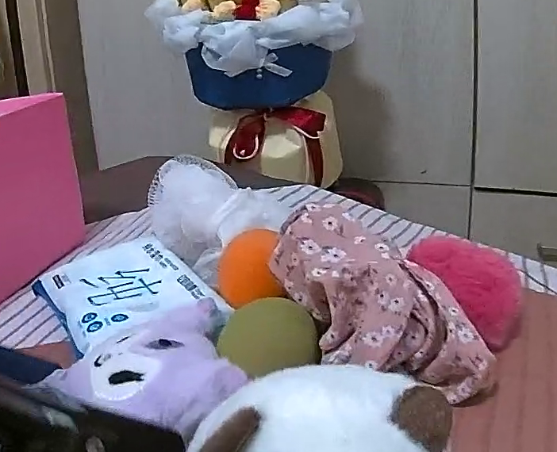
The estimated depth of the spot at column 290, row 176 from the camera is 82.6 cm.
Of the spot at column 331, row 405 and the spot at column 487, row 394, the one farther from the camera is the spot at column 487, row 394.
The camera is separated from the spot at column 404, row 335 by 21.8 cm.
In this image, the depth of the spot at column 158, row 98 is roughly 105.6 cm.
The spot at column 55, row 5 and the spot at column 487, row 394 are 126.1 cm apart.
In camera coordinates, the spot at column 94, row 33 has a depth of 103.7 cm.
